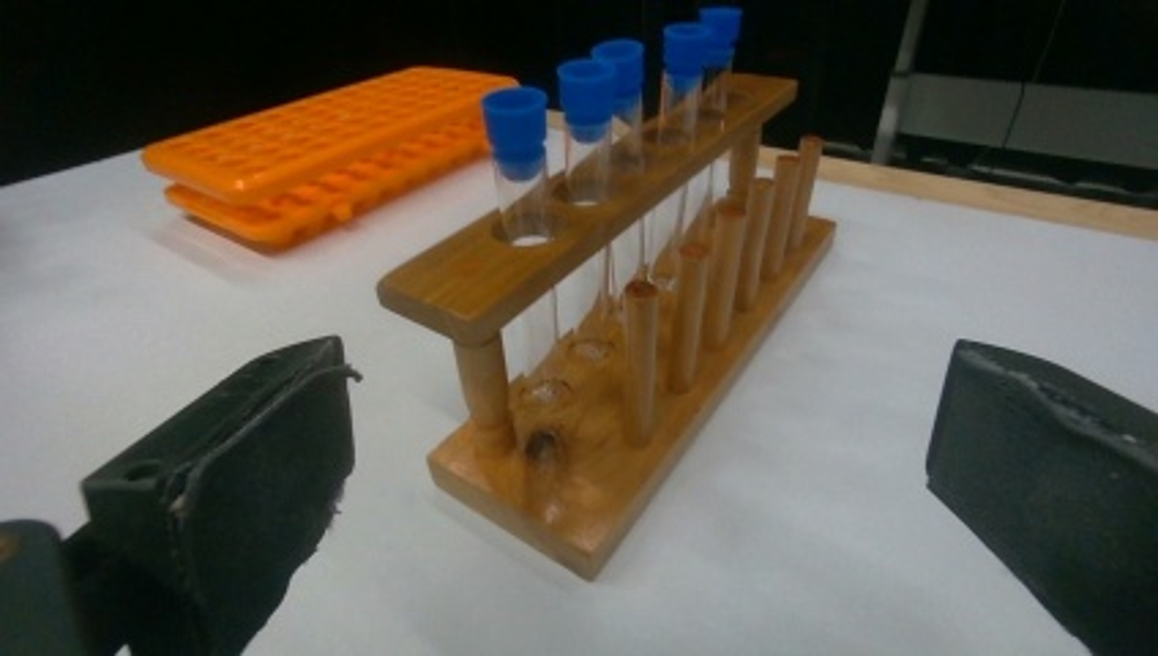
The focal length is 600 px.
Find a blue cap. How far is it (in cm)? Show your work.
Position in the image: (512, 105)
Endpoints: (513, 88), (513, 179)
Apparent size = 179 - 88 = 91 px
Actual size ≈ 2.4 cm
Depth = focal length × actual size / apparent size = 600 × 2.4 / 91 = 15.8 cm
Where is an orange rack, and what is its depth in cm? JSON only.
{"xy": [288, 170], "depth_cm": 33.7}
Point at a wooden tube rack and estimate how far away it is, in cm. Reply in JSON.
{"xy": [555, 471], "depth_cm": 19.1}
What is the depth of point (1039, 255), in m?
0.310
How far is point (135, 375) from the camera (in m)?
0.267
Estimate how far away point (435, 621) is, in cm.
16.9
